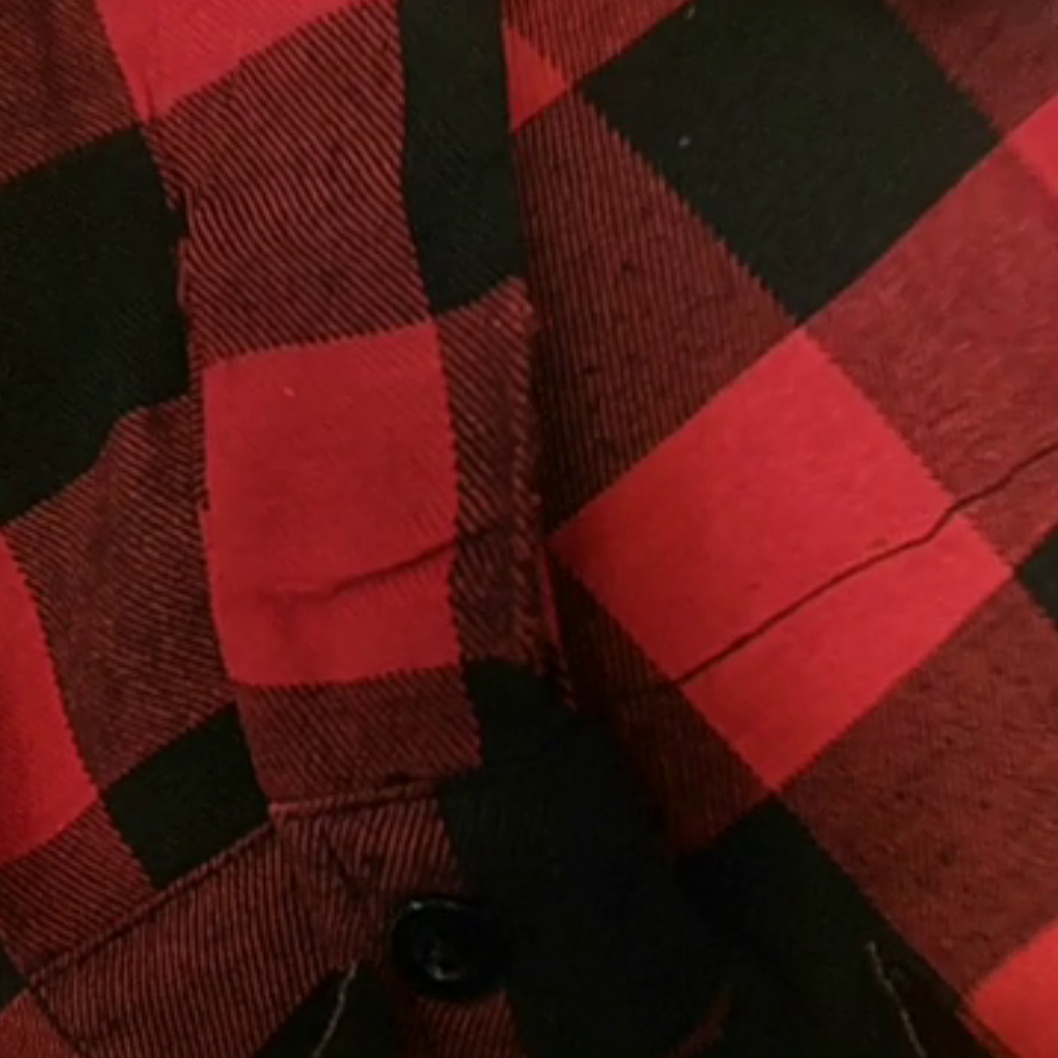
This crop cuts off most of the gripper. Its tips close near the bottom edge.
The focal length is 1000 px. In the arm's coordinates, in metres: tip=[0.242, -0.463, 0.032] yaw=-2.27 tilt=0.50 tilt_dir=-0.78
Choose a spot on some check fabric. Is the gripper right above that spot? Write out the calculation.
Check fabric: pixel (521, 344)
Where the gripper would land: (619, 1016)
Gap right in the picture ~ -0.008 m
Gap up in the picture ~ 0.067 m
Picture right, in the arm's axes = (cos(yaw), sin(yaw)) = (cos(-2.27), sin(-2.27)) = (-0.644, -0.765)
Picture up, in the arm's axes = (-sin(yaw), cos(yaw)) = (0.765, -0.644)
Move = gap right * picture right + gap up * picture up = -0.008 * (-0.644, -0.765) + 0.067 * (0.765, -0.644) = (0.056, -0.037) m
Target = tip + move = (0.242, -0.463) + (0.056, -0.037) = (0.298, -0.500) m
Distance to move = sqrt(0.056**2 + (-0.037)**2) = 0.067 m
Lined up (within 0.02 m)? 0.067 >= 0.02, so no
